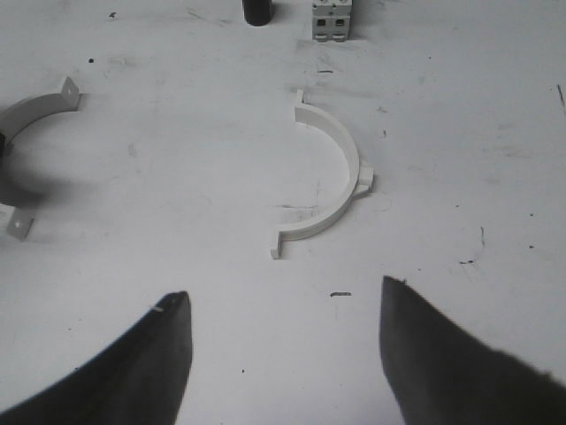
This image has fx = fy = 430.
If I'm looking through this camera, how far away is the point at (483, 125)?
a: 382 mm
b: 736 mm
c: 199 mm
d: 103 mm
a: 382 mm
If I'm looking through this camera, how far away is the point at (132, 389)?
a: 75 mm
b: 140 mm
a: 75 mm
If I'm looking through this camera, how far away is the point at (321, 99)?
a: 1775 mm
b: 405 mm
c: 3718 mm
d: 848 mm
b: 405 mm
If I'm looking through this camera, how far away is the point at (319, 245)?
a: 76 mm
b: 161 mm
c: 342 mm
d: 727 mm
c: 342 mm
